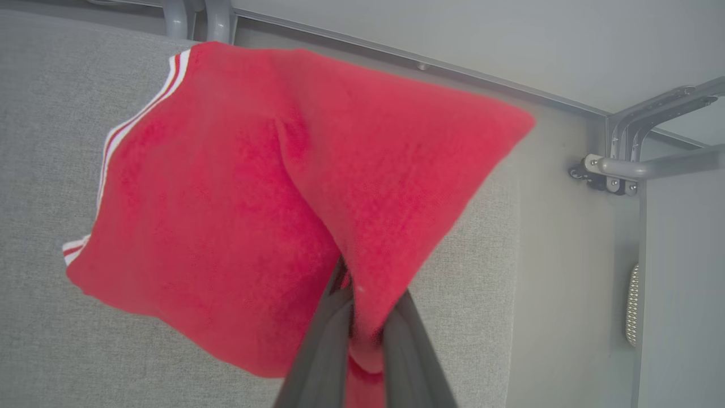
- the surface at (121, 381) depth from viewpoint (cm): 19.3
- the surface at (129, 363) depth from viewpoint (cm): 19.6
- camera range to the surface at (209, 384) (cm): 20.9
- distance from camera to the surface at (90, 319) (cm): 19.2
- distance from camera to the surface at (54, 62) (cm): 21.8
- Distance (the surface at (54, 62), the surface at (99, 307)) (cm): 20.7
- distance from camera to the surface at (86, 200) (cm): 20.2
